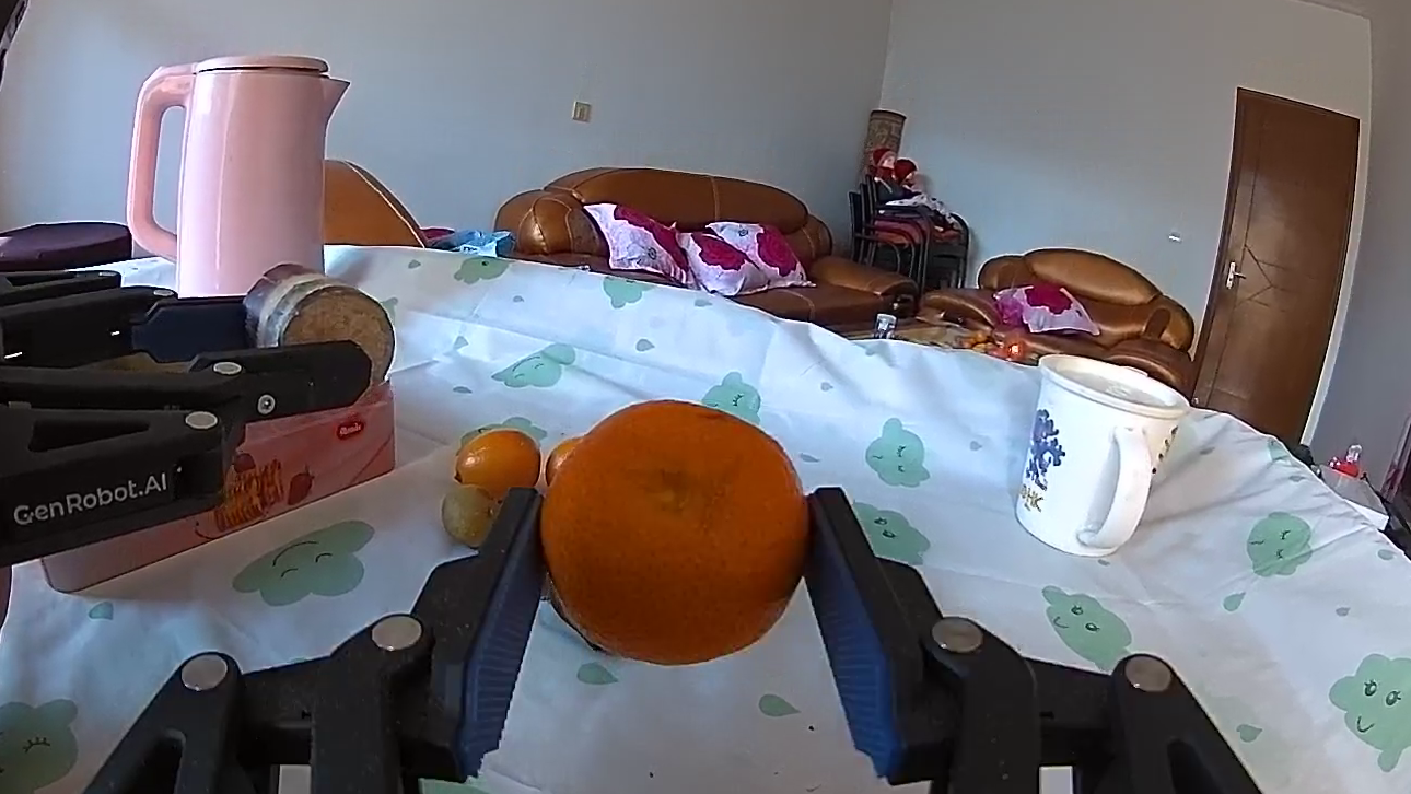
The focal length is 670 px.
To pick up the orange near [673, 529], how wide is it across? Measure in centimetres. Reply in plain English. For the orange near [673, 529], the width is 4.3 centimetres.
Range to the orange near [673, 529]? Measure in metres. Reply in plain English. Along the camera's viewing axis, the orange near [673, 529] is 0.098 metres out.
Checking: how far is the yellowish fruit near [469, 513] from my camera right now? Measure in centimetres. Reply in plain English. The depth of the yellowish fruit near [469, 513] is 26.6 centimetres.
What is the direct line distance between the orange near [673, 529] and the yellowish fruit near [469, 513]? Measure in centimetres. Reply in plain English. distance from the orange near [673, 529] to the yellowish fruit near [469, 513] is roughly 19.4 centimetres
